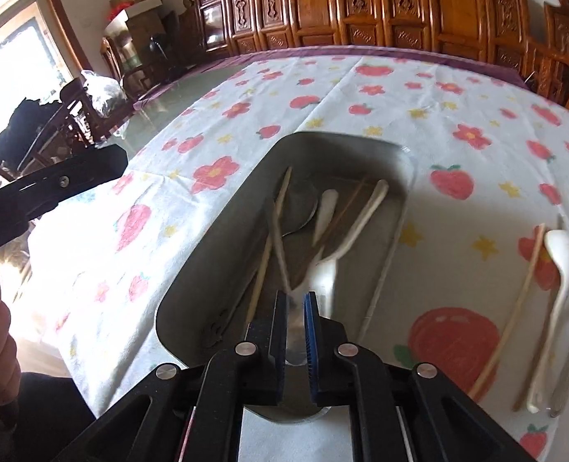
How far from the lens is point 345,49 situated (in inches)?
35.69

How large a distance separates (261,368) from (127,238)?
292 millimetres

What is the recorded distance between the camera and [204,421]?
0.155ft

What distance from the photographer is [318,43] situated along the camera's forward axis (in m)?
1.036

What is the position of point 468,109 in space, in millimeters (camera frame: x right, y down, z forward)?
(282, -192, 285)

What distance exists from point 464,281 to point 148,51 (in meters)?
2.026

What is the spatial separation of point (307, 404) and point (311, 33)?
1.438 m

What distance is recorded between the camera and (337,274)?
0.189 meters

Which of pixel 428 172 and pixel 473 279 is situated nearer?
pixel 473 279

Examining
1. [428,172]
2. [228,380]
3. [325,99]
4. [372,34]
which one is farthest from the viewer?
[372,34]

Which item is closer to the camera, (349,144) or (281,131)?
(349,144)

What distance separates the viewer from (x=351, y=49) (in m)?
0.886

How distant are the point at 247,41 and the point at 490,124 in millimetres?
1467

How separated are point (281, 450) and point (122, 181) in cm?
46.2

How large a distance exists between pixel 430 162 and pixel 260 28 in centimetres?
143.1

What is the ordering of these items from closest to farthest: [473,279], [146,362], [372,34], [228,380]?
[228,380] → [473,279] → [146,362] → [372,34]

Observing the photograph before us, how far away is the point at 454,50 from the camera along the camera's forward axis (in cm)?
71.0

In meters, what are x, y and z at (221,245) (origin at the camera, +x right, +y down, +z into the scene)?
(-0.047, 0.011, 0.187)

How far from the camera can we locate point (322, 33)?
3.246 feet

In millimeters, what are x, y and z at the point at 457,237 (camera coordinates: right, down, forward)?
(146, 4, 179)

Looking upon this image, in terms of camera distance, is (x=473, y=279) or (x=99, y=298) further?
(x=99, y=298)

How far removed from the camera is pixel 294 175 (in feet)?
0.819

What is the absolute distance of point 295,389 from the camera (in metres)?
0.147
